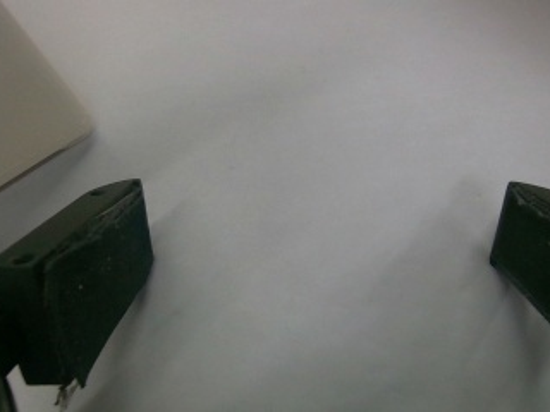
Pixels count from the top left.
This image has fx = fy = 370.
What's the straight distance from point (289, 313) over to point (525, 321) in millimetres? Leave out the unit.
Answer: 60
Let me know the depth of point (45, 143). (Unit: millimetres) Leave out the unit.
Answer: 113
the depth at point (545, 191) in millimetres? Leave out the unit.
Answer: 76
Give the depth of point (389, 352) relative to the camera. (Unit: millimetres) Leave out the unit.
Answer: 89
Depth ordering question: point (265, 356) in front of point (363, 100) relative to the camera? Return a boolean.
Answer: true
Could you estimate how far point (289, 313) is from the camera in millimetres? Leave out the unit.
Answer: 93
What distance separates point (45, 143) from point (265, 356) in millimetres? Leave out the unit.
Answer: 88
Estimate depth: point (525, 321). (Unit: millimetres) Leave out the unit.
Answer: 90
